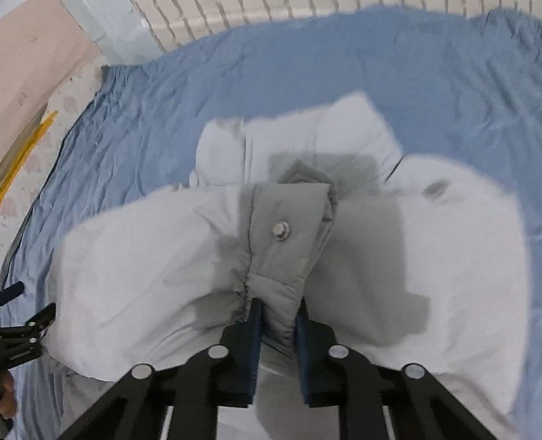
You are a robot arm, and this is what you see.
Input: What's the depth of the jacket located at (459, 256) in this frame, in centimetres? Tell me briefly.
Output: Approximately 12.2 cm.
Input: how far away is the spot at pixel (108, 128) from the camera in this shot
[centimetres] Answer in a sentence.
Output: The spot at pixel (108, 128) sits about 61.5 cm away.
Input: How far back from the lens is the spot at pixel (462, 142), in centimetres? Tell me briefly.
Output: Looks like 22.5 cm.
Input: Please tell me the depth of the spot at pixel (152, 162) as seen from the camera. [centimetres] Tell me briefly.
Output: Looks like 38.8 cm.
Input: If you measured straight from the spot at pixel (152, 162) to the jacket located at (459, 256) with a ruler, what would you get, in centimetres? Answer in a sentence.
Output: The distance is about 43.4 cm.
Input: Can you see whether the spot at pixel (270, 49) or the spot at pixel (193, 158) is farther from the camera? Tell me briefly.
Output: The spot at pixel (270, 49), I'd say.
Input: Is the spot at pixel (439, 400) farther from the camera than the spot at pixel (206, 368), or is it the other way around? Answer in a sentence.
Output: The spot at pixel (206, 368), it's more distant.
